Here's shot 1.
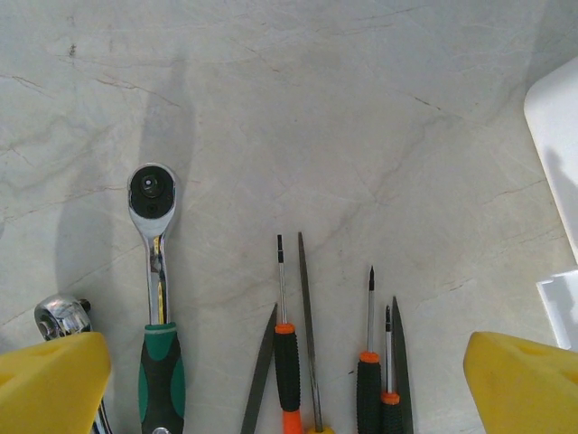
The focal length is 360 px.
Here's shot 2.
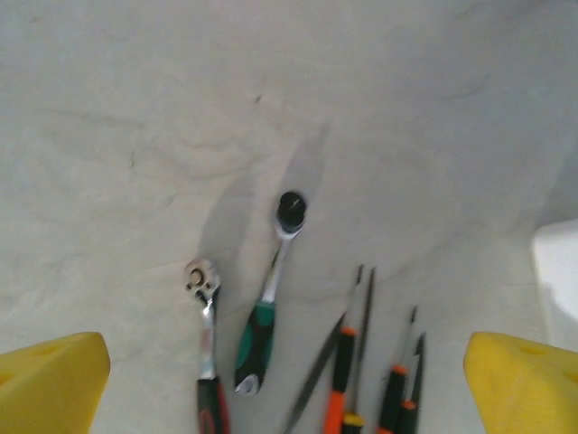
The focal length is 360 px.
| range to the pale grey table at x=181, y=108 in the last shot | 286 mm |
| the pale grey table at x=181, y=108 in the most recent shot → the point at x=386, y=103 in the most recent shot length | 180 mm |
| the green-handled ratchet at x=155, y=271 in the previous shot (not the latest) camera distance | 196 mm |
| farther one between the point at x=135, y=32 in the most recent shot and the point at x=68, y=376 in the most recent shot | The point at x=135, y=32 in the most recent shot |
